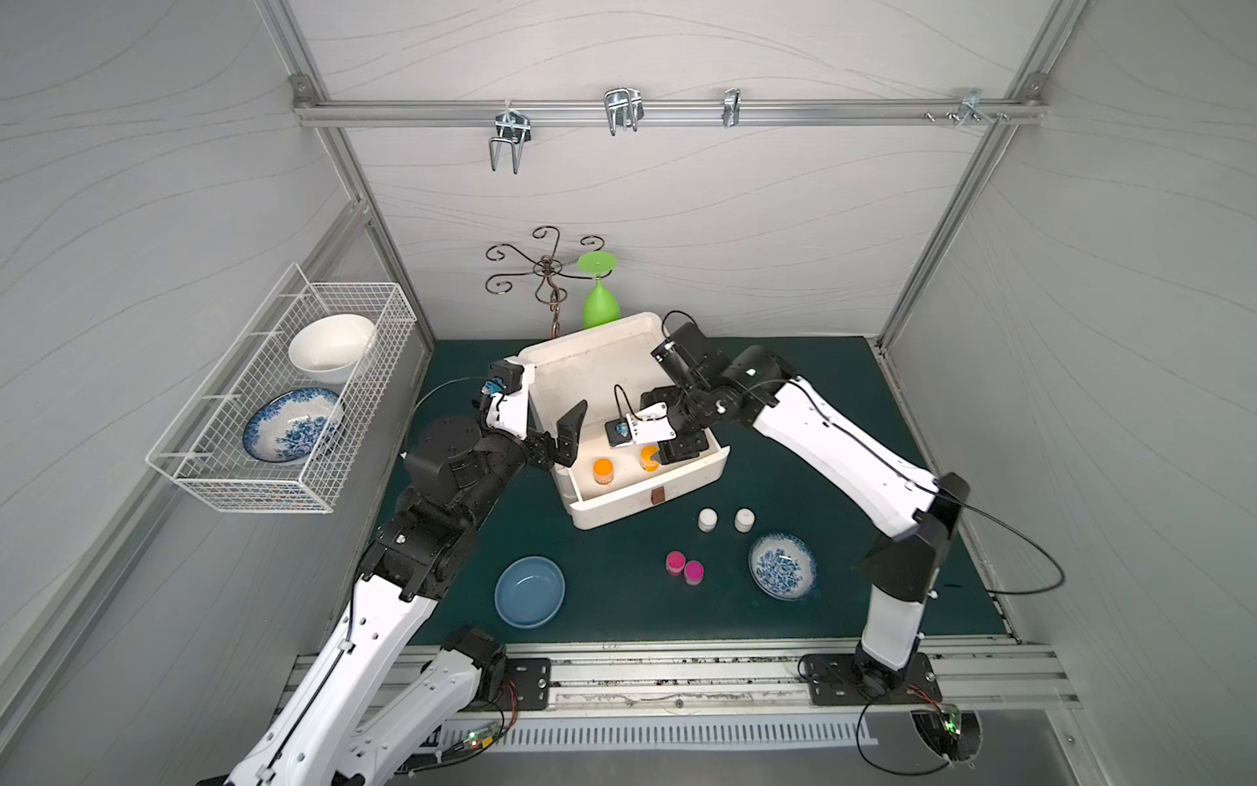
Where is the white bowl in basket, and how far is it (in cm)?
(325, 348), 73.4 cm
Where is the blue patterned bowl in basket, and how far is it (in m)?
(284, 428), 0.655 m
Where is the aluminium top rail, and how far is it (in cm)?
(1026, 110), 80.3 cm
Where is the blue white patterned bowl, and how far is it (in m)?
(783, 568), 0.860 m
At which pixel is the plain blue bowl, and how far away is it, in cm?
(532, 589), 80.6 cm
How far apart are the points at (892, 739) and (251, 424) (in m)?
1.00
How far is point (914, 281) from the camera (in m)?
1.12
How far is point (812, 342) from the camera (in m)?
1.24
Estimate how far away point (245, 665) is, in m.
0.67
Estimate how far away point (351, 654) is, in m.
0.41
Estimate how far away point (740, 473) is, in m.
0.82
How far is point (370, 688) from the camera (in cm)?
42.4
